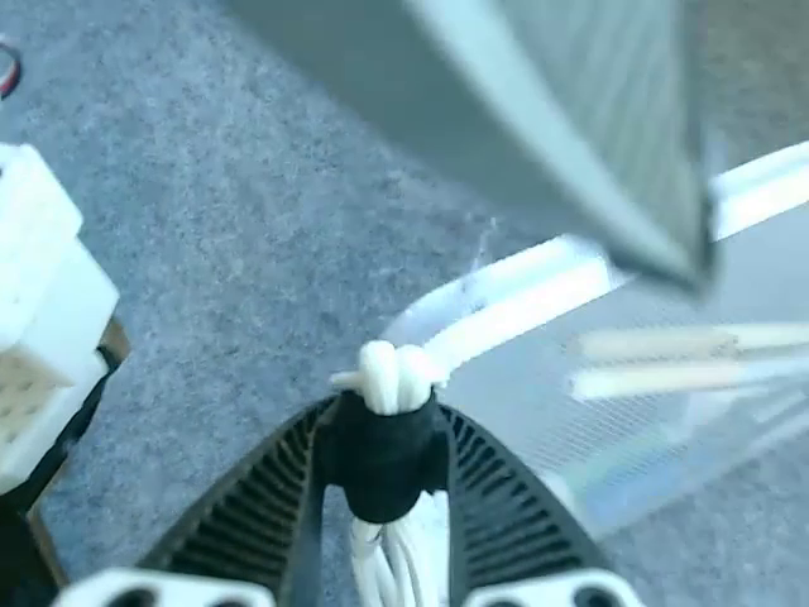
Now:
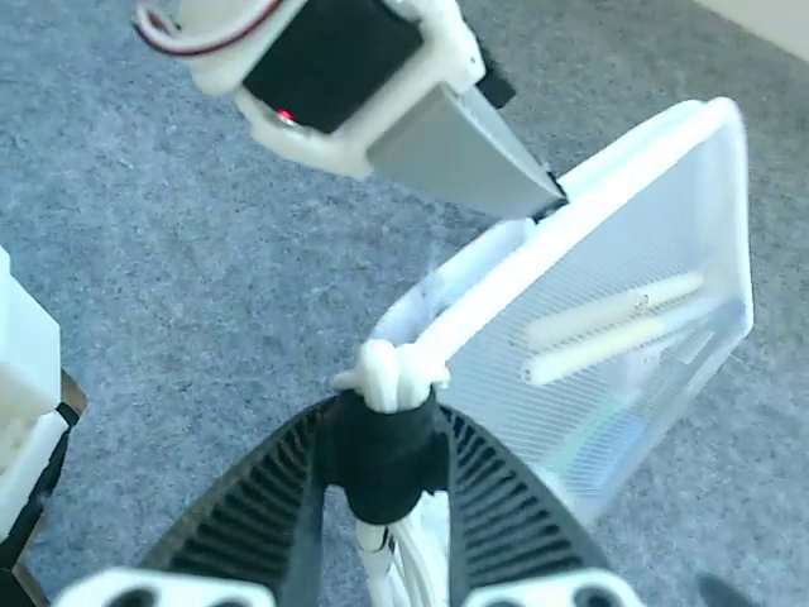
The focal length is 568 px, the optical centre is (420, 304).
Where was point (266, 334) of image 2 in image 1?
[324, 309]
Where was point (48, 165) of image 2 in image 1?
[131, 88]
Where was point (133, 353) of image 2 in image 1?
[185, 305]
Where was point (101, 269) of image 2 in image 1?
[167, 209]
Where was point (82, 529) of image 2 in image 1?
[103, 485]
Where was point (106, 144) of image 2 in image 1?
[194, 76]
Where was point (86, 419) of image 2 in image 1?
[126, 368]
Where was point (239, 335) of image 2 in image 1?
[296, 305]
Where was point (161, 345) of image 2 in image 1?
[214, 302]
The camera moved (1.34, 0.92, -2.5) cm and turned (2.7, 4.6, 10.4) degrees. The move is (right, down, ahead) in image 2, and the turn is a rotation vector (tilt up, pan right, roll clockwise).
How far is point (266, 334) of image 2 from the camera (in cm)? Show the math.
Same point in image 1: (324, 309)
Lens distortion: small
With the camera's turn undone = (324, 309) rotated by (-2.7, -4.6, -10.4) degrees = (281, 358)
Parallax in y = 358 − 334 = 24 px
Pixels from centre = 358 − 304 = 54 px
Depth = (focal length × move down − pixels from centre × move ahead) / parallax = (568 × 0.92 − 54 × (-2.5)) / 24 = (522.56 − (-135)) / 24 = 657.56 / 24 = 27.4 cm
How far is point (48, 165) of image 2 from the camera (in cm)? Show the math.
Same point in image 1: (131, 88)
Lens distortion: small
With the camera's turn undone = (131, 88) rotated by (-2.7, -4.6, -10.4) degrees = (42, 170)
Parallax in x = 42 − 48 = -6 px, too small to triangulate
Depth ≈ 30.7 cm
